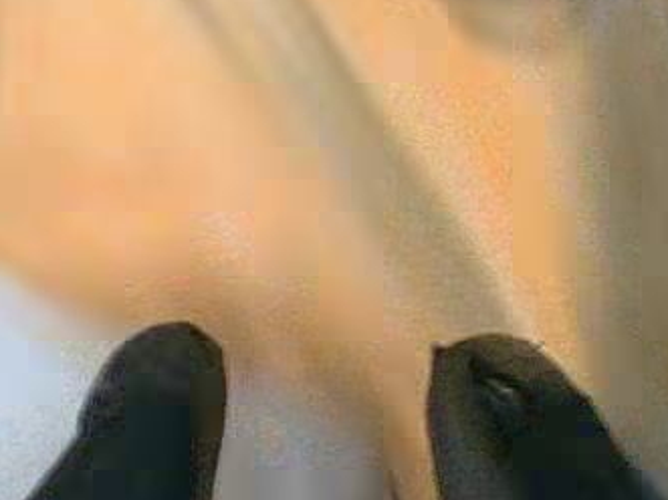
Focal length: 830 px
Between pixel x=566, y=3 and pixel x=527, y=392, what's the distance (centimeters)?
Best guess: 17.7 centimeters.
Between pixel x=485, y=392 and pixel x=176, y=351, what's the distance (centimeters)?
Best guess: 3.3 centimeters.
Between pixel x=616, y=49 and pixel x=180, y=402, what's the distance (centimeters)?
Best guess: 19.9 centimeters.
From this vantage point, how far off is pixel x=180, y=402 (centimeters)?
Somewhere near 7.9 centimeters.
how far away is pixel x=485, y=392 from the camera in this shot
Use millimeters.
Close to 86 millimeters.
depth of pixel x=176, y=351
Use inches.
I'd estimate 3.5 inches.
